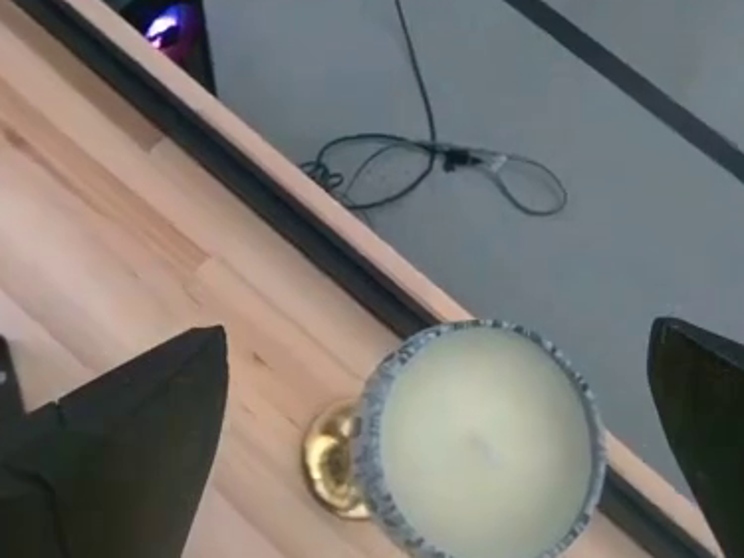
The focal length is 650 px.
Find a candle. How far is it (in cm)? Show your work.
Pixel: (479, 457)
Endpoints: (356, 448), (600, 448)
Apparent size = 600 - 356 = 244 px
Actual size ~ 6.0 cm
Distance from the camera = focal length * actual size / apparent size = 650 * 6.0 / 244 = 16.0 cm
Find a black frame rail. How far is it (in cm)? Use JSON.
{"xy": [637, 517], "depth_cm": 36.1}
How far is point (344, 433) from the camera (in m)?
0.360
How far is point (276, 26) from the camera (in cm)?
144.4
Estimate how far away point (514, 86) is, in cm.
147.1
